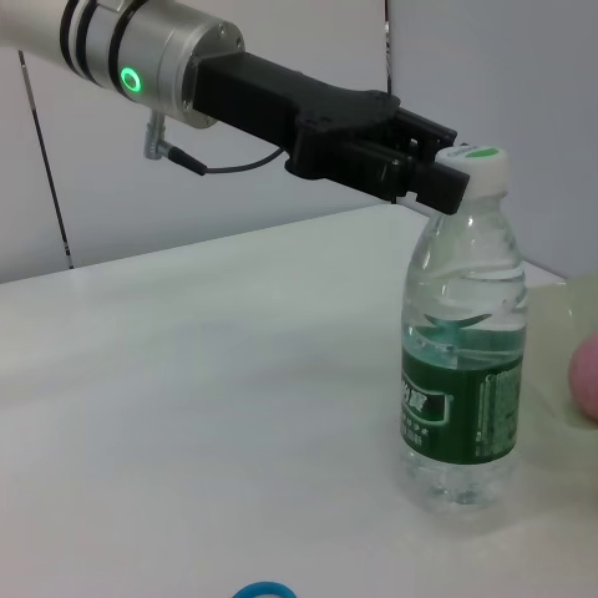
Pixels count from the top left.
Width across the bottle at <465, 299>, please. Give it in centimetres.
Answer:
5.7 cm
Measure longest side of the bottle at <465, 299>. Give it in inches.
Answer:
7.4 in
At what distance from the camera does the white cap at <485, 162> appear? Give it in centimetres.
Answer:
34.4 cm
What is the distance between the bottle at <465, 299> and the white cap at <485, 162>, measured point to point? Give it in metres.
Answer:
0.063 m
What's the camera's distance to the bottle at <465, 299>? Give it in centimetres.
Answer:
35.3 cm
